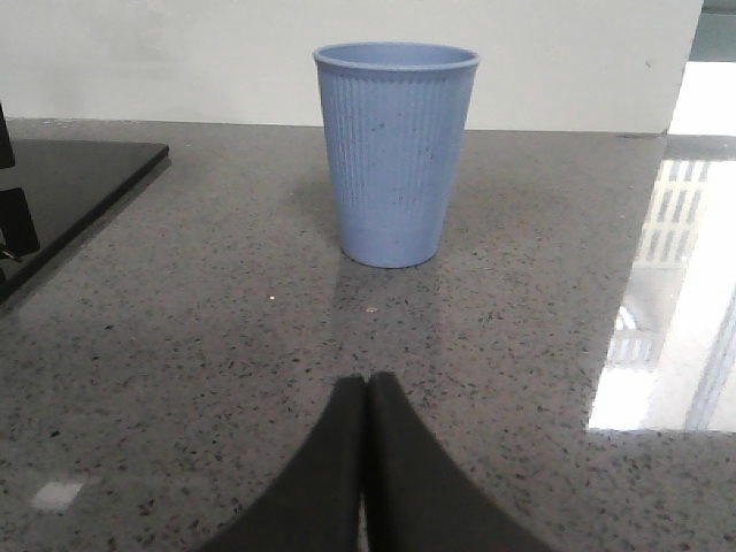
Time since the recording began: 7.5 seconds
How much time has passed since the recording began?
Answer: 7.5 seconds have passed since the recording began.
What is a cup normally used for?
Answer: Holding drinks
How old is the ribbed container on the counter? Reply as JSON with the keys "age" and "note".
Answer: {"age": null, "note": "The photo can't show how old it is."}
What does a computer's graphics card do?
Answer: A graphics card produces the images that a computer shows on its screen.
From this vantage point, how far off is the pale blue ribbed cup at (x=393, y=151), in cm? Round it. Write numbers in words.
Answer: Twenty-six centimetres
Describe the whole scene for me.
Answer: A pale blue ribbed cup stands on a shiny, speckled stone surface with a pale wall behind it. Part of a flat black object shows at the left edge, and bright light reflects off the surface on the right. A dark, blurry shape rises from the bottom edge, probably part of the gripper.
